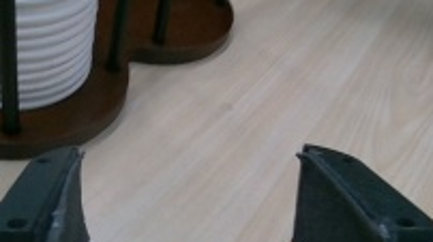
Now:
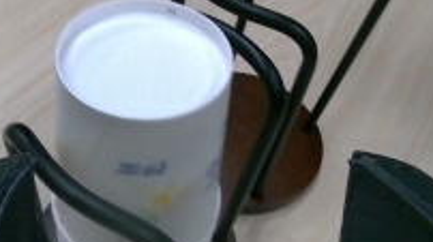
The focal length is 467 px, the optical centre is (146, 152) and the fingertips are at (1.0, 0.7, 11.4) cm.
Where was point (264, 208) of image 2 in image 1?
[165, 56]
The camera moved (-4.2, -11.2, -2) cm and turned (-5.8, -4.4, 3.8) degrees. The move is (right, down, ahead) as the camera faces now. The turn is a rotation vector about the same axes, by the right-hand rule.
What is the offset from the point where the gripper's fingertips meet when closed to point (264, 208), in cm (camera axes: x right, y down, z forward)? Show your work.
Same point in image 1: (165, 56)
Lens distortion: small
Corrected for the turn = (165, 56) rotated by (5.8, 4.4, -3.8) degrees = (194, 3)
Shift in y = 3 - 208 = -205 px
Pixels from centre = 3 - 152 = -149 px
Depth = (focal length * move down - pixels from centre * move ahead) / shift = (467 * (-11.2) - (-149) * (-2)) / (-205) = (-5230.4 - 298) / (-205) = -5528.4 / (-205) = 27.0 cm
Right of the camera = (x - centre x) * depth / focal length = (264 - 146) * 27.0 / 467 = 6.8 cm
Down from the camera = (y - centre y) * depth / focal length = (208 - 152) * 27.0 / 467 = 3.2 cm
From the fingertips = (right, down, depth) - fingertips = (6.8, 3.2, 27.0) - (1.0, 0.7, 11.4) = (5.8, 2.5, 15.6) cm
Between the fingers? no
